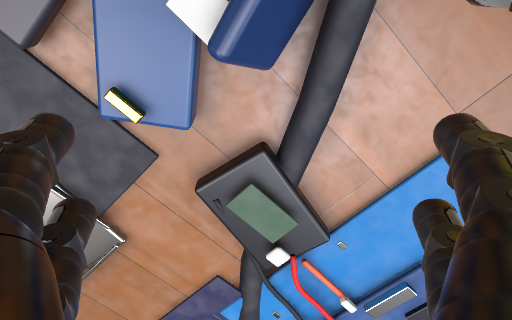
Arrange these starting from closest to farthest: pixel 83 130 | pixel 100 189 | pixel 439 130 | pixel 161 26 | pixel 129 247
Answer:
pixel 439 130 → pixel 161 26 → pixel 83 130 → pixel 100 189 → pixel 129 247

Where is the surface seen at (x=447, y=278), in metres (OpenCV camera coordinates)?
(0.035, 0.022, 0.063)

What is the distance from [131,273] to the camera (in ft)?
2.097

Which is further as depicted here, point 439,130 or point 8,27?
point 8,27

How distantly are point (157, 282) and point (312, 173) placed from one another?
1.194ft

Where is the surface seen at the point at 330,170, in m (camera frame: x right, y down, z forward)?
(0.115, 0.016, 0.530)

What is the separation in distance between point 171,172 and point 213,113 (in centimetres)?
12.1

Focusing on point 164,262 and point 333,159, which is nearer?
point 333,159

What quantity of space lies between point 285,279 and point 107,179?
13.79 inches

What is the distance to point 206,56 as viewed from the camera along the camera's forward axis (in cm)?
45.3

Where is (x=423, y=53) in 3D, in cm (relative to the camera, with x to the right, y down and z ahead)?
(21.7, -13.8, 44.6)

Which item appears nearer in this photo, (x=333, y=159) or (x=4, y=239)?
(x=4, y=239)

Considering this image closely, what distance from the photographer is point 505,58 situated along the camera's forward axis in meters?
0.448

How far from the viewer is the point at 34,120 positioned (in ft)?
0.385

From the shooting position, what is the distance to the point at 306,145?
474 mm

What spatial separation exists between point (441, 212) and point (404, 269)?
538 millimetres

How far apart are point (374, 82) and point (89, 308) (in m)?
0.672

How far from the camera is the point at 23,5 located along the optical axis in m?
0.396

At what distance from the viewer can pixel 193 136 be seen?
1.664 ft

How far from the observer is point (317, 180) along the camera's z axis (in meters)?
0.539

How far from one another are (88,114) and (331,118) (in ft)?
1.129

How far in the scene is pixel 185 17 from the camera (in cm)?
37.4

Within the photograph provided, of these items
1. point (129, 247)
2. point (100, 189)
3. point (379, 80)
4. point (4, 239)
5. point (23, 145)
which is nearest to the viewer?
point (4, 239)
